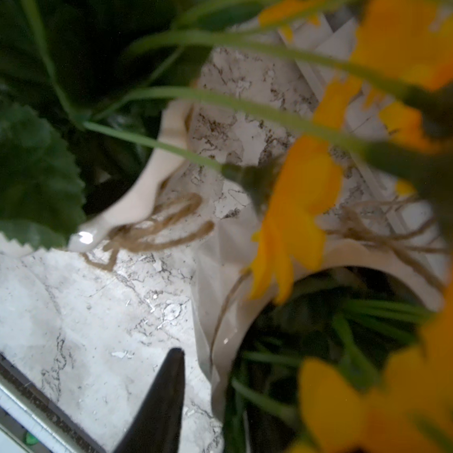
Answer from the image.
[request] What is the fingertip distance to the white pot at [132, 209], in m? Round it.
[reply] 0.06
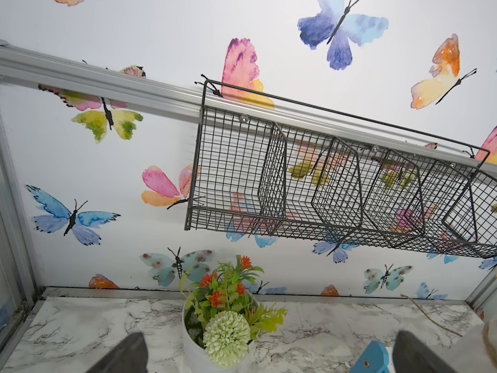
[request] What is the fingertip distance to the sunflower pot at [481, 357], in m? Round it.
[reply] 0.19
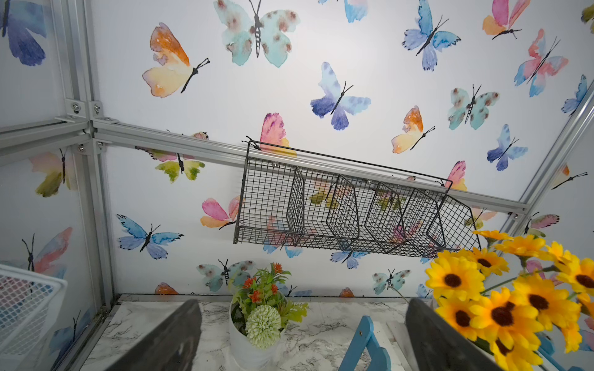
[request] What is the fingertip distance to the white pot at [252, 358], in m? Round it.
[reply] 0.43
